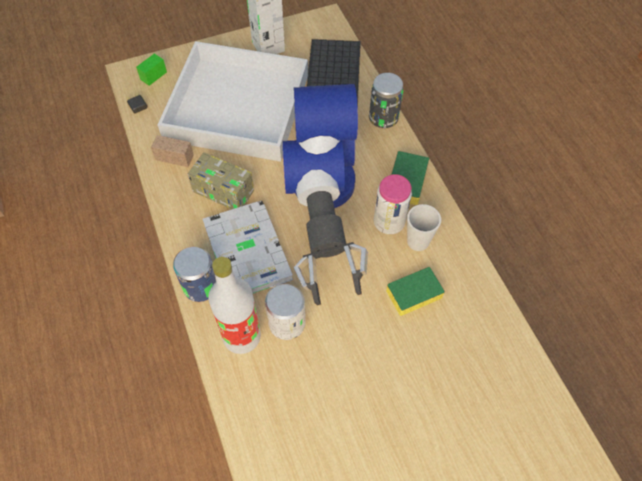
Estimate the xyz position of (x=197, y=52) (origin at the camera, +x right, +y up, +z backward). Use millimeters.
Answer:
(-313, 478, -1626)

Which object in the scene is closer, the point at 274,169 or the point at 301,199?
the point at 301,199

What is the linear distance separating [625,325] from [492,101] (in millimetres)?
1034

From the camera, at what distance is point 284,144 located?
1.25 m

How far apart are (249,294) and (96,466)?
1.12 m

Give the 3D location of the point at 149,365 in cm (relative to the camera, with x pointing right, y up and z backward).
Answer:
(-55.0, -40.0, -205.3)

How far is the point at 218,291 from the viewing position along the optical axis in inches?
42.15

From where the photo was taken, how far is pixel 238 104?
5.179 ft

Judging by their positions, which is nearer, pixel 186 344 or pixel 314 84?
pixel 314 84

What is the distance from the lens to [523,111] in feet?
8.50

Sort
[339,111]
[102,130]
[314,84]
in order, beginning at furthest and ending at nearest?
1. [102,130]
2. [314,84]
3. [339,111]

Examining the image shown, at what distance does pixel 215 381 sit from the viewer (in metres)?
1.23

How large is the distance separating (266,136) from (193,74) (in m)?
0.28

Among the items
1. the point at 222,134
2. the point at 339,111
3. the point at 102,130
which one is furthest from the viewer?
the point at 102,130

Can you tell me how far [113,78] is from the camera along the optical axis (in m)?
1.63

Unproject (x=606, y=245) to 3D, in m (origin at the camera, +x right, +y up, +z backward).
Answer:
(1.015, -0.019, -2.278)

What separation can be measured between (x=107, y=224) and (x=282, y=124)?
3.451 ft

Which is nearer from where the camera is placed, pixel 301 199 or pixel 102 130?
pixel 301 199

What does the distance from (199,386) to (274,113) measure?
93.5 centimetres

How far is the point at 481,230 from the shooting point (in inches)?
90.91

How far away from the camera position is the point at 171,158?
1.47 metres

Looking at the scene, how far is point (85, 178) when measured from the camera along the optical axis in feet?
7.95

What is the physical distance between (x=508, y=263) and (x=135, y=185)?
4.574 ft
